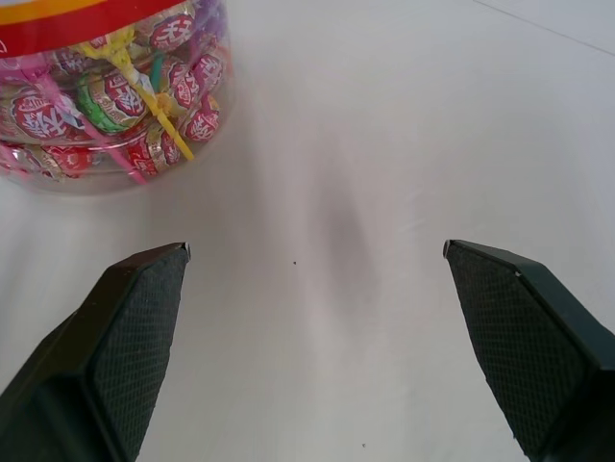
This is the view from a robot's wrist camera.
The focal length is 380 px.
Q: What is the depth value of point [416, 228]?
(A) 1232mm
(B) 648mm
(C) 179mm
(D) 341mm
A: C
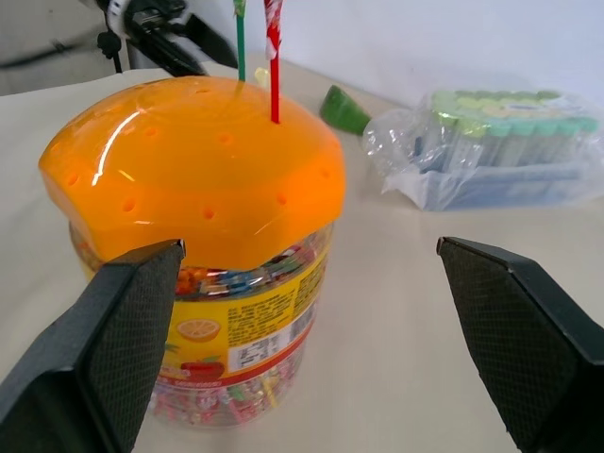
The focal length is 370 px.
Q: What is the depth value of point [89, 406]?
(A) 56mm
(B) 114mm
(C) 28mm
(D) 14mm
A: A
